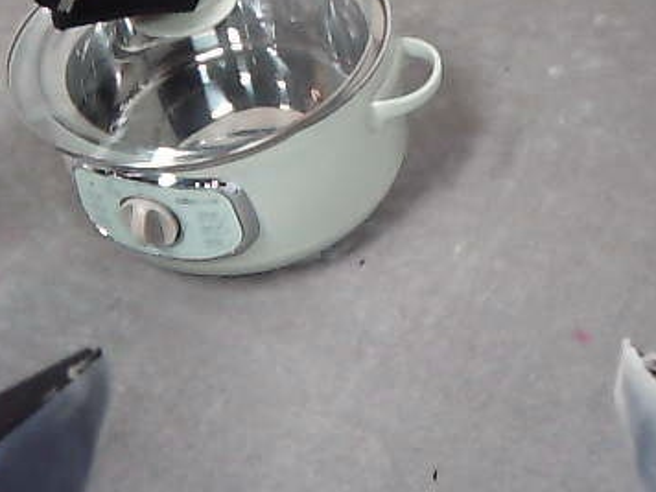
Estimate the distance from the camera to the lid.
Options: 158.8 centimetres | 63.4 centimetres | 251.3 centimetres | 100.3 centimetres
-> 63.4 centimetres
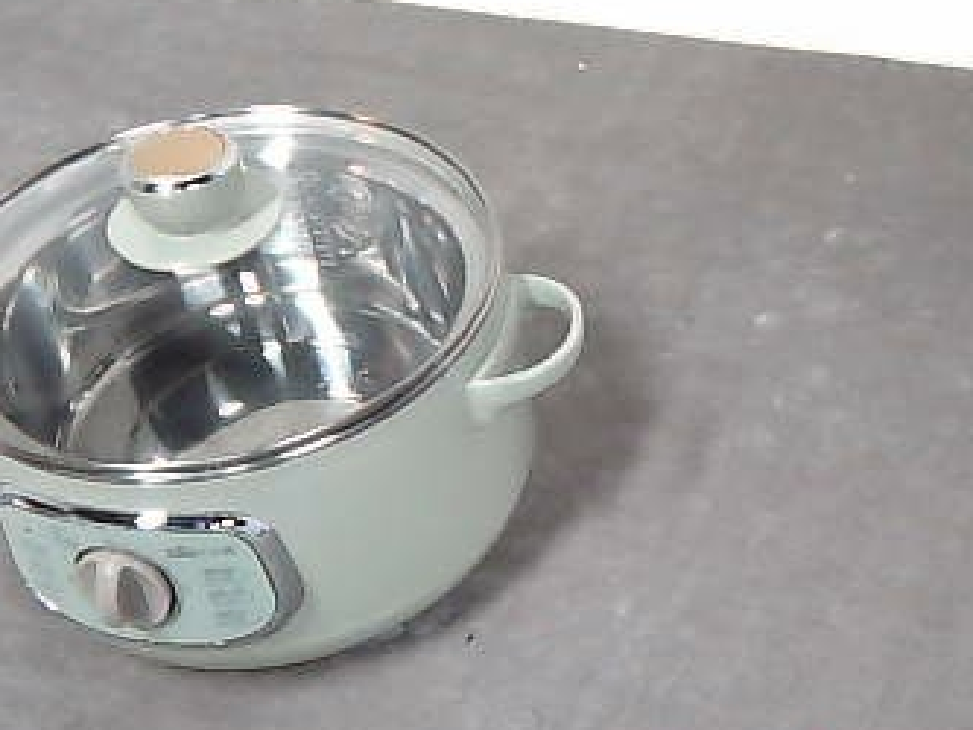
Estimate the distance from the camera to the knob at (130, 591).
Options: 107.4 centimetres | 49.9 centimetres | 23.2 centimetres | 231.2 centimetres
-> 49.9 centimetres
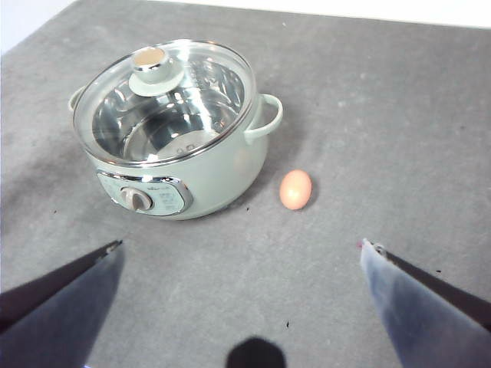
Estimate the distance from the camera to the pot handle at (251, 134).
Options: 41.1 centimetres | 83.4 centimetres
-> 41.1 centimetres
